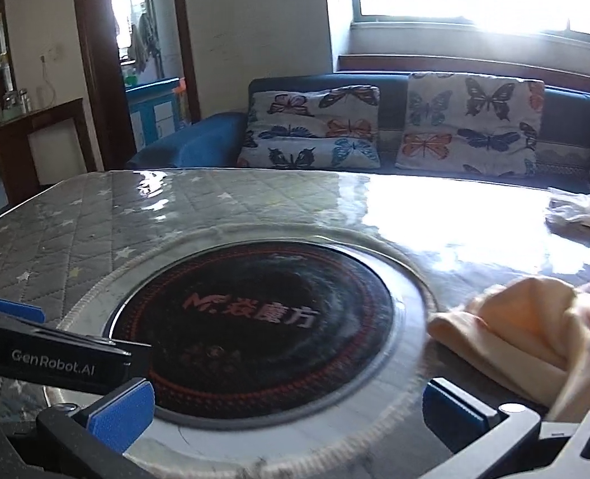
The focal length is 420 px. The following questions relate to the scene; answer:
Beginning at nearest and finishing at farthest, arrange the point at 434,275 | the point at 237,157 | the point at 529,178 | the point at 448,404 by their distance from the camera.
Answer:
the point at 448,404, the point at 434,275, the point at 529,178, the point at 237,157

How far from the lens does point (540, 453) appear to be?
68 millimetres

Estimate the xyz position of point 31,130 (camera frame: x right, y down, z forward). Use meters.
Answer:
(-1.706, -0.758, 2.257)

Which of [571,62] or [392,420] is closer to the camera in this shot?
[392,420]

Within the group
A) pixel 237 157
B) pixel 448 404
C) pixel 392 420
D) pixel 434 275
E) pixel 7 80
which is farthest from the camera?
pixel 7 80

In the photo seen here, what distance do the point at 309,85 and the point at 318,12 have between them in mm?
399

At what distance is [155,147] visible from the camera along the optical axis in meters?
1.51

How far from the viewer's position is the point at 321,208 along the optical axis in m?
0.48

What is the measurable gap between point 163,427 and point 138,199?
0.44 m

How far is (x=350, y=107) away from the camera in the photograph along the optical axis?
176.4 cm

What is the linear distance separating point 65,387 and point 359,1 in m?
2.79

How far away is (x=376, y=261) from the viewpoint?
373 millimetres

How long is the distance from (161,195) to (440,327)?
456 mm

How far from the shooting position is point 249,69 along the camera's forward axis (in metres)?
2.06

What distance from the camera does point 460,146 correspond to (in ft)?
5.25

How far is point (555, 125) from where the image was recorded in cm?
152.5

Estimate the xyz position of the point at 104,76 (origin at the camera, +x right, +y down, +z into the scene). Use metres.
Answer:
(-1.279, -1.138, 2.471)

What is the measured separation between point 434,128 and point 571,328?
5.243ft

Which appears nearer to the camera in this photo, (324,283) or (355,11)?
(324,283)

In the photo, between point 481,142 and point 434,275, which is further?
point 481,142

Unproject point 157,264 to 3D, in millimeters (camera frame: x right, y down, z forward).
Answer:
(-138, 23, 402)

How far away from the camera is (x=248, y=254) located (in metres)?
0.40

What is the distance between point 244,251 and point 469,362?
0.24 m
